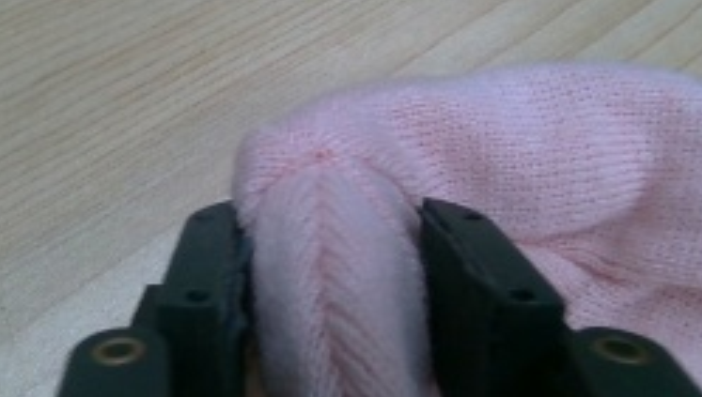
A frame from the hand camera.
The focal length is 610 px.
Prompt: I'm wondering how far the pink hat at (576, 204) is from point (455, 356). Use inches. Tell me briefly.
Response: Straight line: 1.6 inches.

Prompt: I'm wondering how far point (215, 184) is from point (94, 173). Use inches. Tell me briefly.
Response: Straight line: 1.0 inches.

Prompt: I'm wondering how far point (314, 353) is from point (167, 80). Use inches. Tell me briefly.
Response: Straight line: 3.2 inches.

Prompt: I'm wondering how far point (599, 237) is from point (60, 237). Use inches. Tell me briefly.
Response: Straight line: 4.2 inches.

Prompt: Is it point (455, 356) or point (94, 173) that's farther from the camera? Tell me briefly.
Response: Point (94, 173).

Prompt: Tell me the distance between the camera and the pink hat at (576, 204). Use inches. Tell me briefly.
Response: Roughly 4.3 inches from the viewpoint.

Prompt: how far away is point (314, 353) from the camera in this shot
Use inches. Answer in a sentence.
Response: I'd say 3.3 inches.

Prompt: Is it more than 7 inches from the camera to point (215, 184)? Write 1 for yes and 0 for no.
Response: 0

